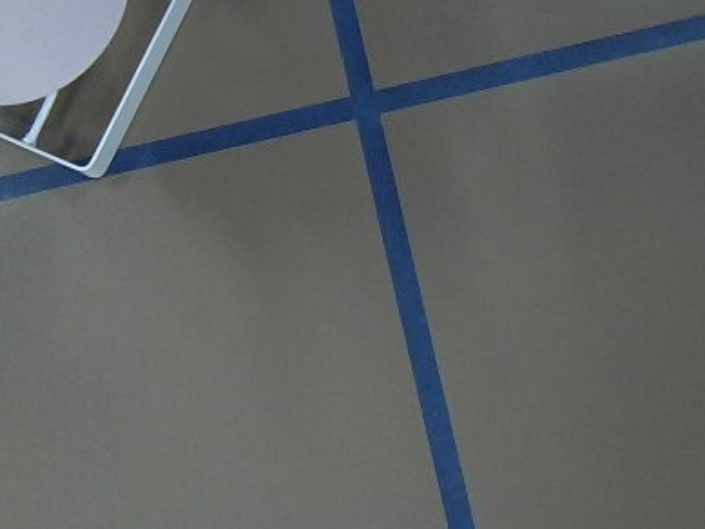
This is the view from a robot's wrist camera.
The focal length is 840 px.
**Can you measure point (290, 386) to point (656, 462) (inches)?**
Approximately 5.7 in

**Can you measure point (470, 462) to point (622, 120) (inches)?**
Approximately 5.8 in

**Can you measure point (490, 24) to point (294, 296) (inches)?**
Approximately 5.3 in

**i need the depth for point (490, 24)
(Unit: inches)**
Approximately 13.4 in

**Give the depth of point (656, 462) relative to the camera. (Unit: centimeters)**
Approximately 31.9 cm

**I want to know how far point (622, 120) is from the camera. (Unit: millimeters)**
Approximately 333 mm

